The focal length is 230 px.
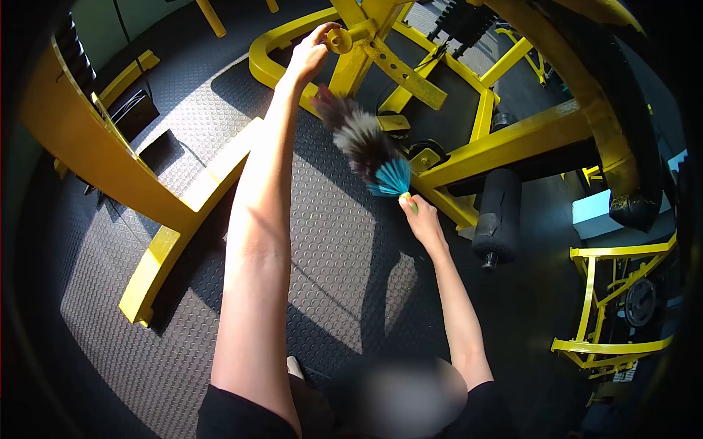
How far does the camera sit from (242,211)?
18.6 cm

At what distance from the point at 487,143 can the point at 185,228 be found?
0.69 meters

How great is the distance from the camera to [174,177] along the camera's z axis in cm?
46.8

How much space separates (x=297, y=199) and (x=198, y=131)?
14.76 inches

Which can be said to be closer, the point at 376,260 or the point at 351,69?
the point at 351,69

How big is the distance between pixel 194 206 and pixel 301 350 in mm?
417

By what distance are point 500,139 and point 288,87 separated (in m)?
0.42

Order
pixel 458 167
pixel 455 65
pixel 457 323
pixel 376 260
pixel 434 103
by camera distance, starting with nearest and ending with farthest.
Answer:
1. pixel 457 323
2. pixel 434 103
3. pixel 458 167
4. pixel 376 260
5. pixel 455 65

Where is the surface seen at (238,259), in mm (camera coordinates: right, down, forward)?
(-96, 40, 176)

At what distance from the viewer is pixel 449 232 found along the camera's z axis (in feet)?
2.37

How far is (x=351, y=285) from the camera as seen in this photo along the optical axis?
54.4 centimetres

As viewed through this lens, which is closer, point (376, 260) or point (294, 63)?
point (294, 63)

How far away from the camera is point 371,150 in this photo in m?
0.45

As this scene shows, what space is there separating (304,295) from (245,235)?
0.37 meters

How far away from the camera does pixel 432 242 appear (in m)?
0.36

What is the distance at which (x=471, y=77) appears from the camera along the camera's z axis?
961mm

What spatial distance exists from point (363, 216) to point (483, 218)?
312 millimetres

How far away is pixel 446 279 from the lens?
33.4 centimetres

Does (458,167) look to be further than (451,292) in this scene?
Yes

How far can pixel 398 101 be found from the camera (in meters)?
0.67

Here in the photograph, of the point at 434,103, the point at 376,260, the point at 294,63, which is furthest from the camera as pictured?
the point at 376,260

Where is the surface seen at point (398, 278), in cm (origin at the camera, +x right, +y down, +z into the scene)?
(13.2, 17.7, 58.9)

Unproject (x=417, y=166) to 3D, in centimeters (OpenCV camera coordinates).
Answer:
(18.7, -13.2, 60.2)
